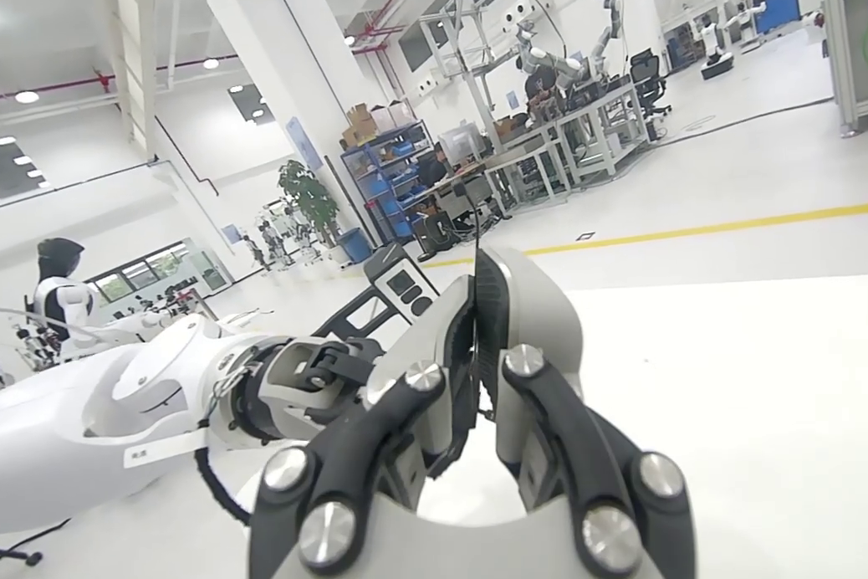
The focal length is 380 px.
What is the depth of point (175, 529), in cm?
177.0
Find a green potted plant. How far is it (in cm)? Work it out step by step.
Position in the image: (297, 179)
Endpoints: (283, 166), (338, 230)
Size in pixels = sqrt((338 - 283)^2 + (230 - 166)^2) = 84 px
Actual size: about 130.7 cm
Depth = focal length * actual size / size in pixels = 380 * 130.7 / 84 = 591.3 cm
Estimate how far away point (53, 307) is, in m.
2.044
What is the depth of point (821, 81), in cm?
363.0
